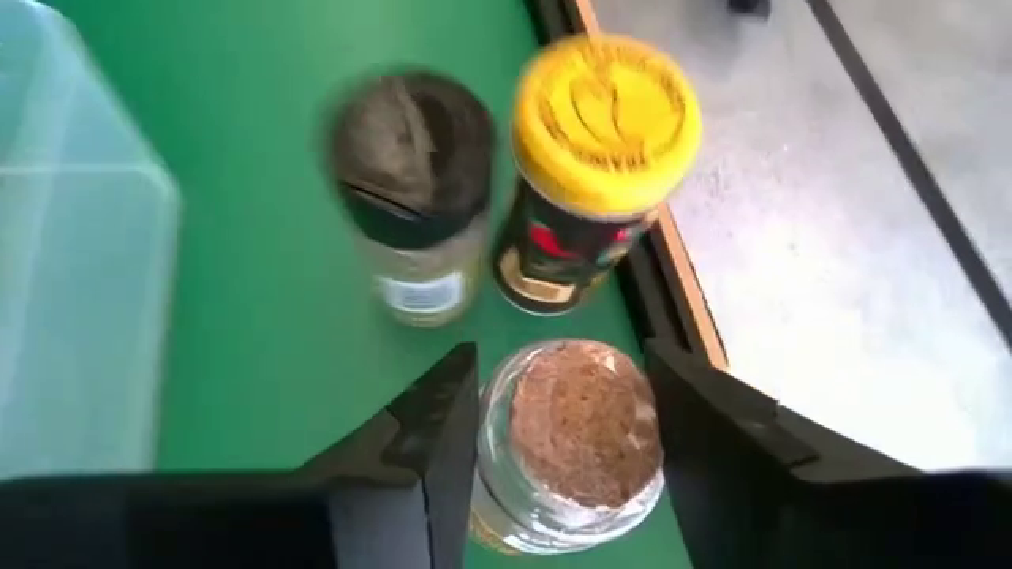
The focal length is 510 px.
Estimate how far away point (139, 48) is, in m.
0.258
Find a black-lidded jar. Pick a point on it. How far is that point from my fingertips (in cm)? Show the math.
Where the fingertips would meet: at (553, 370), depth ≈ 10.9 cm
Black-lidded jar: at (413, 136), depth ≈ 13.2 cm
Ahead = object depth - fingertip depth = 13.2 - 10.9 = 2.3 cm
Right of the fingertips ≈ -3.4 cm
Down from the fingertips ≈ -5.6 cm
Straight-line distance = sqrt(ahead^2 + right^2 + down^2) = sqrt(2.3^2 + (-3.4)^2 + (-5.6)^2) = 6.9 cm
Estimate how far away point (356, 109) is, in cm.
13.2
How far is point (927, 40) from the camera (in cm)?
157.7
